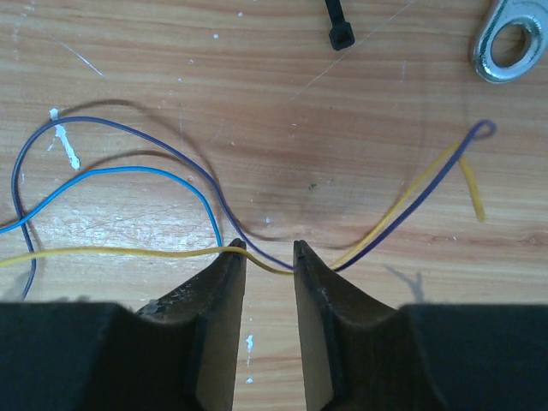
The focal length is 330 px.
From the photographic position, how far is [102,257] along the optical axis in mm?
165

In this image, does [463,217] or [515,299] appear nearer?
[463,217]

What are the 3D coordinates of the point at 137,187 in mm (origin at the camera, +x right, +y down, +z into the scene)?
(-60, -7, 150)

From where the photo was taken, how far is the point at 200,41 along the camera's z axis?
126 mm

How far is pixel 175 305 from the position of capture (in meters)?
0.08

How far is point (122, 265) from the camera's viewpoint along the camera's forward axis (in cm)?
16.7

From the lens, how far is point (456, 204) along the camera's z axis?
0.16 metres

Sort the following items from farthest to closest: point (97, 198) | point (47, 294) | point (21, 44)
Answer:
point (47, 294) > point (97, 198) > point (21, 44)

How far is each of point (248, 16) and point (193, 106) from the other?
0.04 m

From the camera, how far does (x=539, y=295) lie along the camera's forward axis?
0.19 metres

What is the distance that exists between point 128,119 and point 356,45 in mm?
96

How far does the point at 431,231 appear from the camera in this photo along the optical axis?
168 mm

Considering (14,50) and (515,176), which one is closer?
(14,50)

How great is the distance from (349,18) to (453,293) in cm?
15.4

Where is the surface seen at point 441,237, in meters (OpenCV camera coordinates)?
(0.087, 0.018, 0.170)

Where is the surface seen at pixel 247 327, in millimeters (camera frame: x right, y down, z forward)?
(-14, 71, 190)

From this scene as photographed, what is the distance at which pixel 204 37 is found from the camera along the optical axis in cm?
12.5

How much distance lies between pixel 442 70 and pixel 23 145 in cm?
17.7

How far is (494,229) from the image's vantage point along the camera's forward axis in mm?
170

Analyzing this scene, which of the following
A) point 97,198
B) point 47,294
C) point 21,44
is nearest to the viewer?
point 21,44

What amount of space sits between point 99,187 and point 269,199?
3.02 inches

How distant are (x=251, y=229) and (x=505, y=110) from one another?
0.12m
